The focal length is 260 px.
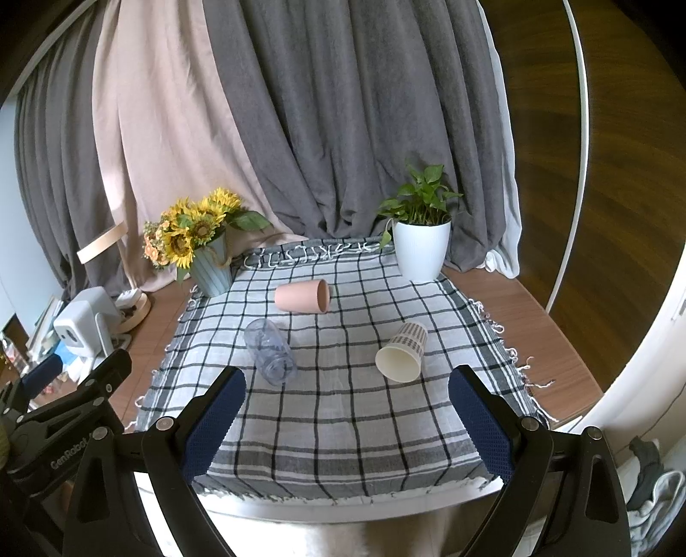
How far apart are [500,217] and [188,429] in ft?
2.272

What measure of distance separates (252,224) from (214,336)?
307 millimetres

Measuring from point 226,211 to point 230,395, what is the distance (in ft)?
1.954

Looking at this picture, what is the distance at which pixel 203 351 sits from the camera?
1.632 feet

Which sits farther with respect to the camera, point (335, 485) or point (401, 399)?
point (401, 399)

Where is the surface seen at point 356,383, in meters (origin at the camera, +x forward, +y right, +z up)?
(0.417, 0.017, -0.146)

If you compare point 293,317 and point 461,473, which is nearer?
point 461,473

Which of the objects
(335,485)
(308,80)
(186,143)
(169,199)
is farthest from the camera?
(169,199)

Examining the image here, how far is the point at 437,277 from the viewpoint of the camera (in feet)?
2.088

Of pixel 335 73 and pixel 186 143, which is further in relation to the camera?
pixel 186 143

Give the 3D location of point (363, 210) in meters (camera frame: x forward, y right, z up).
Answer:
(0.676, 0.045, 0.222)

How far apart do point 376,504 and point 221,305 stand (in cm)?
57.3

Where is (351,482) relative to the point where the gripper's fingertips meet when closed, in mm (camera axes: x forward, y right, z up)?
(158, 5, -214)

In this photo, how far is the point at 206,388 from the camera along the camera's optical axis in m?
0.422

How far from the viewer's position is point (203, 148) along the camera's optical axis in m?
0.551

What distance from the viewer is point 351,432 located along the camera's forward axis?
1.129 ft

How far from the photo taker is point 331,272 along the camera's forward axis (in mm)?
706

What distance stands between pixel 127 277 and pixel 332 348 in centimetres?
75.9

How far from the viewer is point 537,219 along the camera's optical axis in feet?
1.573

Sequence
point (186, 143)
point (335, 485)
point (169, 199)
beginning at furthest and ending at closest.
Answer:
point (169, 199), point (186, 143), point (335, 485)

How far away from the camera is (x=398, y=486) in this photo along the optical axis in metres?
0.298

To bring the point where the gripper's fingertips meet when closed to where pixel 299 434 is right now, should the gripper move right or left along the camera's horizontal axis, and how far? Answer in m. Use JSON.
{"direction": "left", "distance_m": 0.071}

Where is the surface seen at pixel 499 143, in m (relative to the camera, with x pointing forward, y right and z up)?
(0.466, 0.356, 0.351)

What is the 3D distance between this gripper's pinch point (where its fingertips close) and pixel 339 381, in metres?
0.312

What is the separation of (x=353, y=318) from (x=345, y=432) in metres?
0.252

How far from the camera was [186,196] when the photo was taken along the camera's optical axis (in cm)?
62.5

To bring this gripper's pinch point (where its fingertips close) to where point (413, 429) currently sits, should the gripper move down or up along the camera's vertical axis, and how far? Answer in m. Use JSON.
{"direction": "down", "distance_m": 0.158}
